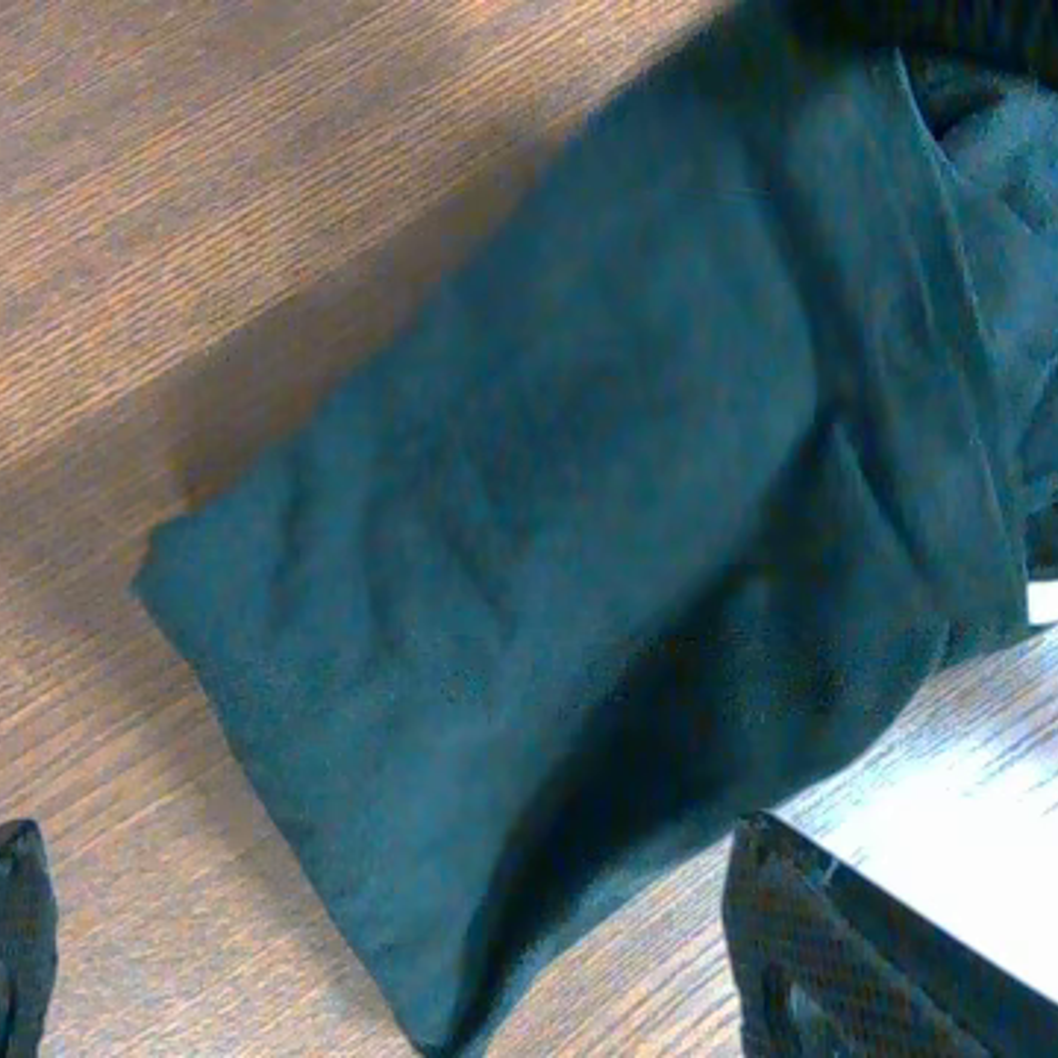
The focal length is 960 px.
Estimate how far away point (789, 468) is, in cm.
26.9
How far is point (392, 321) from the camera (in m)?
0.288
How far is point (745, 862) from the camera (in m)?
0.092
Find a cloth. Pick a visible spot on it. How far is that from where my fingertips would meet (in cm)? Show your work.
Where the fingertips would meet: at (387, 868), depth ≈ 9.5 cm
Cloth: at (574, 598), depth ≈ 26.8 cm
Ahead = object depth − fingertip depth = 26.8 − 9.5 = 17.3 cm
Right of the fingertips ≈ 5.1 cm
Down from the fingertips ≈ -1.5 cm
Straight-line distance = √(ahead² + right² + down²) = √(17.3² + 5.1² + (-1.5)²) = 18.1 cm
